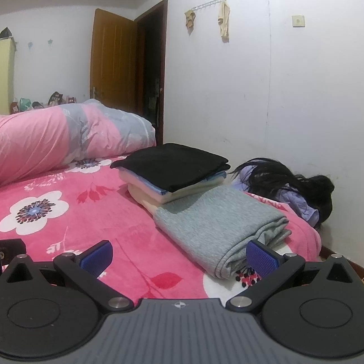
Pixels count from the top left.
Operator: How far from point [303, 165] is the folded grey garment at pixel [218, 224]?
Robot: approx 95.1 cm
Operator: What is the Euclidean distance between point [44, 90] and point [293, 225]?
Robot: Estimated: 269.4 cm.
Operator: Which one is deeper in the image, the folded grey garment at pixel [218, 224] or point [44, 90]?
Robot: Looks like point [44, 90].
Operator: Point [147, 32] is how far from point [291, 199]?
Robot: My estimate is 271.7 cm.
